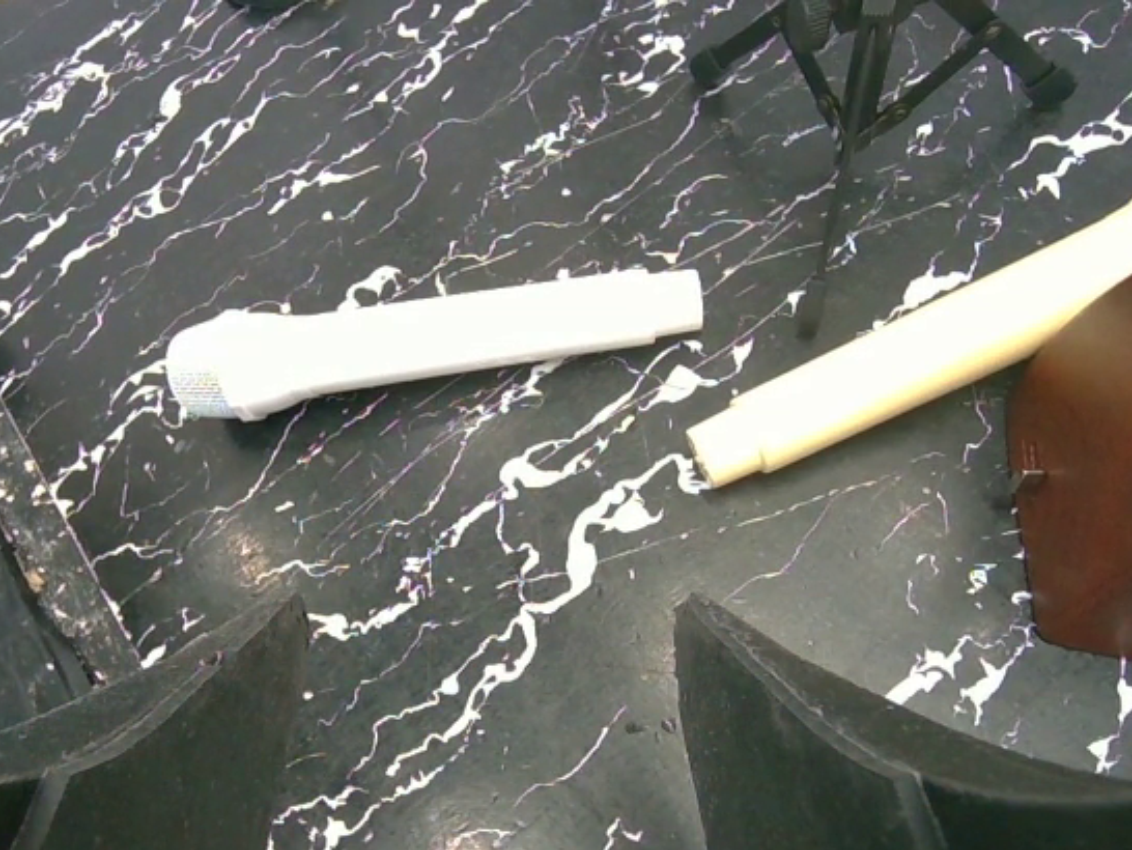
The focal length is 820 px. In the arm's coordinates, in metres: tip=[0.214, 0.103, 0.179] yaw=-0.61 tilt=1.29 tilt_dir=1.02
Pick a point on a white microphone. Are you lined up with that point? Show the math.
White microphone: at (247, 363)
Spot straight below the gripper: (589, 740)
Error right in the image ≈ -0.135 m
Error up in the image ≈ 0.155 m
Image right, in the arm's axes = (cos(yaw), sin(yaw)) = (cos(-0.61), sin(-0.61)) = (0.820, -0.573)
Image up, in the arm's axes = (-sin(yaw), cos(yaw)) = (0.573, 0.820)
Move = error right × image right + error up × image up = -0.135 × (0.820, -0.573) + 0.155 × (0.573, 0.820) = (-0.022, 0.204) m
Target = tip + move = (0.214, 0.103) + (-0.022, 0.204) = (0.192, 0.307) m
Distance to move = √((-0.022)² + 0.204²) = 0.205 m
Lined up (within 0.02 m)? 0.205 ≥ 0.02, so no
